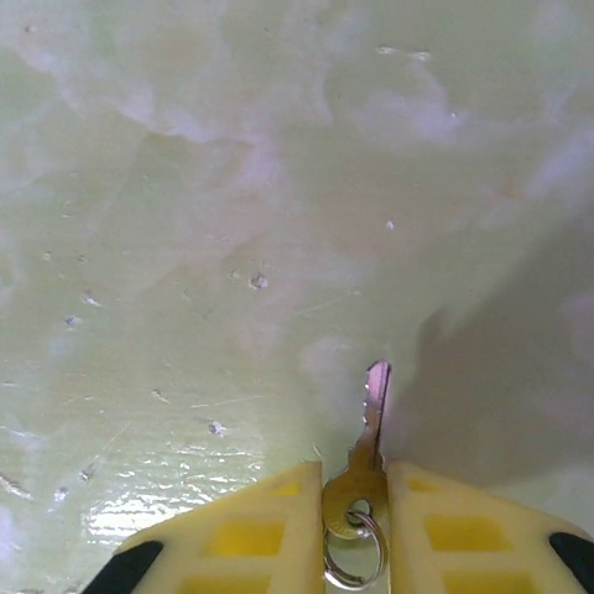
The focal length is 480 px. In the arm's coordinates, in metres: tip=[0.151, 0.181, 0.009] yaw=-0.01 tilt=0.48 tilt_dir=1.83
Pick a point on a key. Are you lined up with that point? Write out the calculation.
Key: at (363, 482)
Where the gripper would land: (356, 484)
Offset right in the picture ≈ 0.002 m
Offset up in the picture ≈ 0.001 m
Picture right, in the arm's axes = (cos(yaw), sin(yaw)) = (cos(-0.01), sin(-0.01)) = (1.000, -0.010)
Picture up, in the arm's axes = (-sin(yaw), cos(yaw)) = (0.010, 1.000)
Move = offset right * picture right + offset up * picture up = 0.002 * (1.000, -0.010) + 0.001 * (0.010, 1.000) = (0.002, 0.001) m
Target = tip + move = (0.151, 0.181) + (0.002, 0.001) = (0.153, 0.182) m
Length of the move = sqrt(0.002^2 + 0.001^2) = 0.002 m
Lined up (within 0.02 m)? 0.002 < 0.02, so yes
